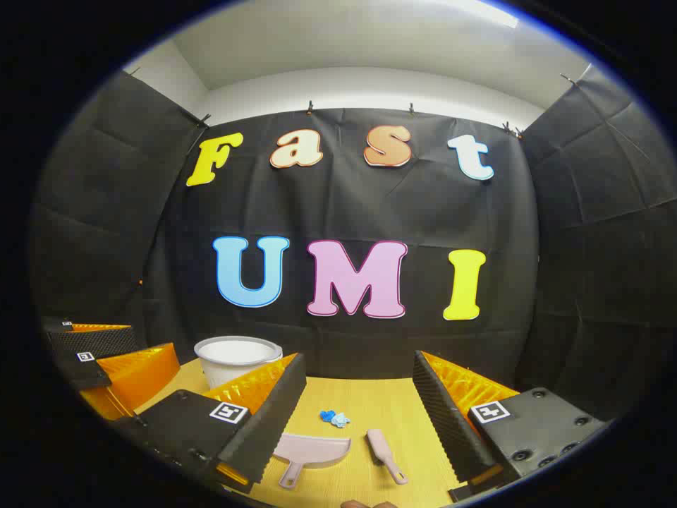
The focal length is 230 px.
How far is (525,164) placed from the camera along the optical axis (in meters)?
0.786

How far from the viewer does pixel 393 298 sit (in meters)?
0.757

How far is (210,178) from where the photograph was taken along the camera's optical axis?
887 millimetres

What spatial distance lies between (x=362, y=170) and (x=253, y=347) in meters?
0.806

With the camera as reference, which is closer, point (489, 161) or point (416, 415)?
point (416, 415)

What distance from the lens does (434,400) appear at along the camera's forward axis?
0.084 metres

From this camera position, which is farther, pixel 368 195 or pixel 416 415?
pixel 368 195

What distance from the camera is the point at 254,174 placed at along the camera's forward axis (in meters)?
0.872

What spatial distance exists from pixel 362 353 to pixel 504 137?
141.9cm

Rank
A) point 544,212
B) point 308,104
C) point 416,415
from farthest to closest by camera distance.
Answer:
1. point 308,104
2. point 544,212
3. point 416,415

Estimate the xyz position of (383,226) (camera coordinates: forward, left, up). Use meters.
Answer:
(0.798, -0.164, 0.115)

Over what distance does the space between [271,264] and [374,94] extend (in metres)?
1.168

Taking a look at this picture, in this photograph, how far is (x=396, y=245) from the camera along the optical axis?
78.0 cm

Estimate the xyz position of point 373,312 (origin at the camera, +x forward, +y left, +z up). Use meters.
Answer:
(0.758, -0.120, -0.235)

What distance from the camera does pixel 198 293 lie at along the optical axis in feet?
2.706

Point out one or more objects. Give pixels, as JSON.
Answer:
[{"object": "small pink broom", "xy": [386, 454]}, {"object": "dustpan", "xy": [312, 451]}]

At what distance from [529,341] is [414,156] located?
105.7 centimetres

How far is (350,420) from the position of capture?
476mm
